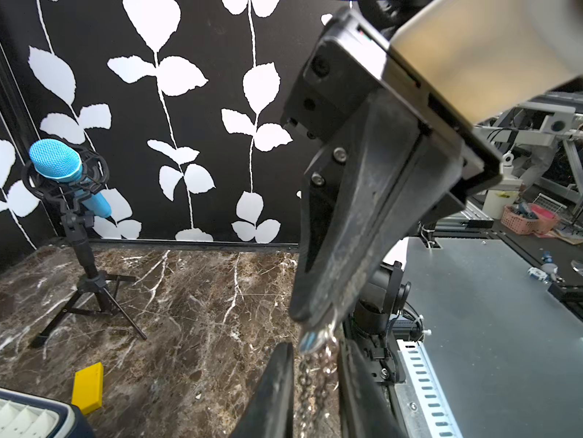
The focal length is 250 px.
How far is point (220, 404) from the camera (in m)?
0.34
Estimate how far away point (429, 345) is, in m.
0.45
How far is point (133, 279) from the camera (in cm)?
51.9
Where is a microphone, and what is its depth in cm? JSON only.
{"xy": [57, 163], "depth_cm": 33.7}
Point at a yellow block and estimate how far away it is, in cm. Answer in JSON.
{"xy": [86, 399], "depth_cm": 32.8}
